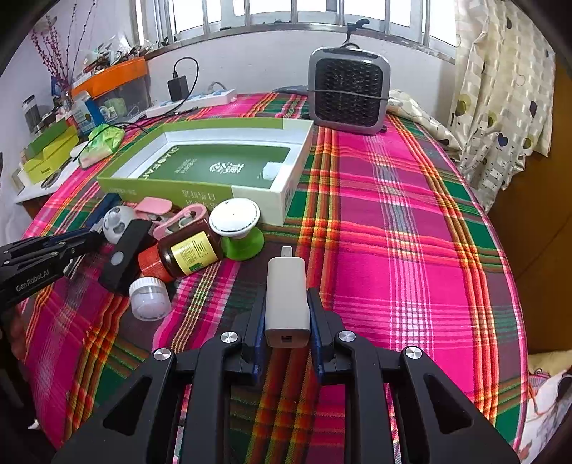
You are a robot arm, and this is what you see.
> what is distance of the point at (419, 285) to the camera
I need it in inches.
5.3
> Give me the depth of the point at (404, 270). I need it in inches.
5.7
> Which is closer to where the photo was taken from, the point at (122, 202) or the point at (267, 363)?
point at (267, 363)
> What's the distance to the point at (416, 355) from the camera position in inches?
2.5
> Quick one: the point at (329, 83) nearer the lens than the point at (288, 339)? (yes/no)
no
